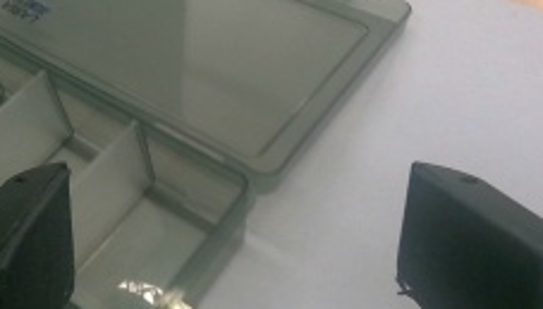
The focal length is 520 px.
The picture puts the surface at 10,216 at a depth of 7.3 cm.
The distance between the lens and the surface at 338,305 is 19.1 cm.
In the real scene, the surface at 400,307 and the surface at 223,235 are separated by 7.1 cm, point to point.
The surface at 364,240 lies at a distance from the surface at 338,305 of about 2.8 cm.
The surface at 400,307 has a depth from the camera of 19.1 cm.
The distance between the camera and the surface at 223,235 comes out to 16.8 cm.
